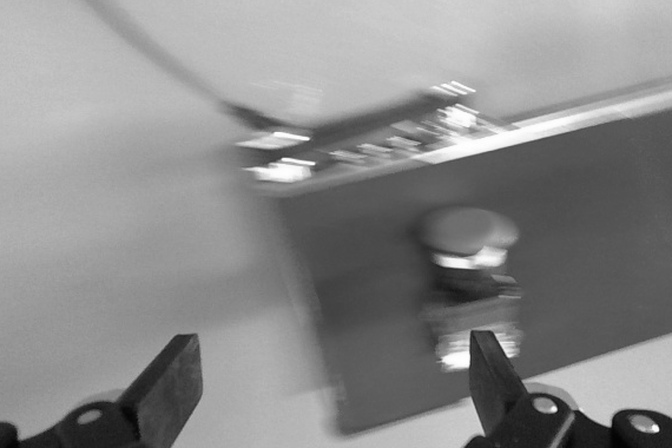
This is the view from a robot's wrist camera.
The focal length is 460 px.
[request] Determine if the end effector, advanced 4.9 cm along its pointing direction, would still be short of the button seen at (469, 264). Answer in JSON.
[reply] {"answer": true}
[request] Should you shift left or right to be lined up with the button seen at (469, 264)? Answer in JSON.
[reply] {"answer": "right"}
